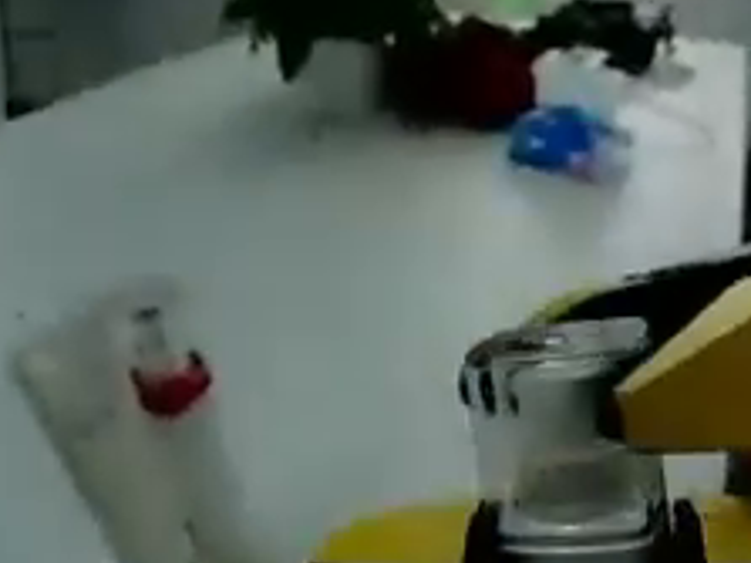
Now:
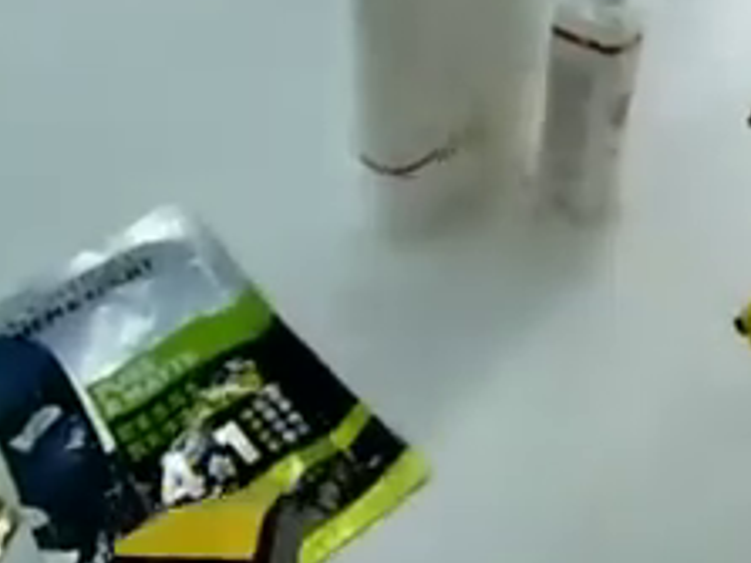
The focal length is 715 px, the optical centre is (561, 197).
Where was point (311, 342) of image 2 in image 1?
out of view
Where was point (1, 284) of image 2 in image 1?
out of view
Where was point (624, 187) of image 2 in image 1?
hidden
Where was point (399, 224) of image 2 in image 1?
out of view
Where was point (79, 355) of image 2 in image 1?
out of view
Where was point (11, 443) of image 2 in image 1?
out of view
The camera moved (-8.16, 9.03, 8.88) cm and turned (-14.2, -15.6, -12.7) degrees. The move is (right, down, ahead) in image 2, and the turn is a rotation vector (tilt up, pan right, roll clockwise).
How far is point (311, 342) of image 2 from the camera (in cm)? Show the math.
Match in image 1: out of view, so can't triangulate
Estimated depth ≈ 22.9 cm
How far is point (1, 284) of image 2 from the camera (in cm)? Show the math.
Match in image 1: out of view, so can't triangulate
Estimated depth ≈ 21.8 cm
